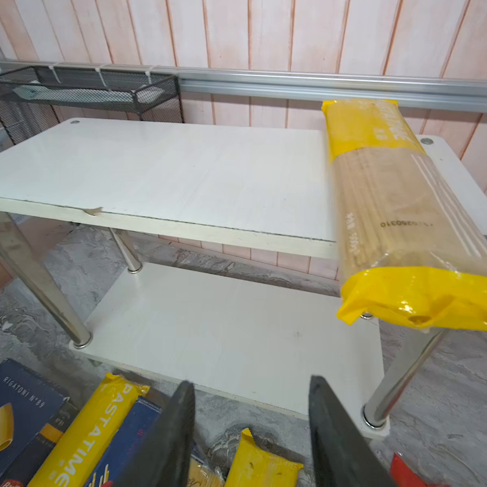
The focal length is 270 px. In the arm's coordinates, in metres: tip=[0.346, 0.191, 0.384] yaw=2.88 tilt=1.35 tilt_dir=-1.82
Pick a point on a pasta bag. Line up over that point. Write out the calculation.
Pasta bag: pixel (403, 202)
Where the gripper would land: below the picture
Error right in the picture ≈ 0.097 m
Error up in the picture ≈ 0.098 m
Picture right, in the arm's axes = (cos(yaw), sin(yaw)) = (cos(2.88), sin(2.88)) = (-0.966, 0.259)
Picture up, in the arm's axes = (-sin(yaw), cos(yaw)) = (-0.259, -0.966)
Move = error right · picture right + error up · picture up = 0.097 · (-0.966, 0.259) + 0.098 · (-0.259, -0.966) = (-0.119, -0.070) m
New position = tip + move = (0.346, 0.191) + (-0.119, -0.070) = (0.227, 0.121) m
Distance to move = √((-0.119)² + (-0.070)²) = 0.138 m
Lined up before the move (within 0.02 m)? 0.138 ≥ 0.02, so no
